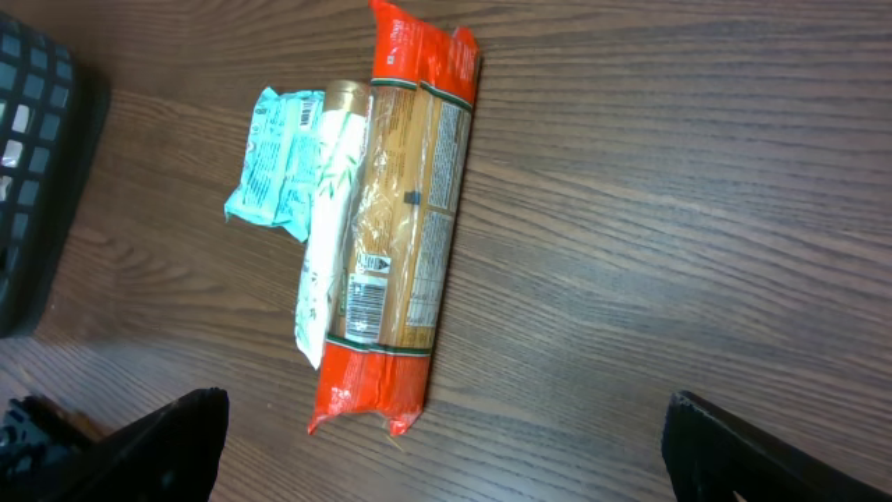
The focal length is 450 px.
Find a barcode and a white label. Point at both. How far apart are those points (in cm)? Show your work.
Barcode: pixel (367, 287), depth: about 30.3 cm
White label: pixel (438, 222), depth: about 32.4 cm
Difference across the image: about 6.5 cm
Depth difference = 32.4 - 30.3 = 2.1 cm
Distance = sqrt(difference across the image^2 + depth difference^2) = sqrt(6.5^2 + 2.1^2) = 6.8 cm
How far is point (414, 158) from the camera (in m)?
0.31
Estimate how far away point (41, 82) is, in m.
0.45
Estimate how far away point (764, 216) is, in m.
0.27
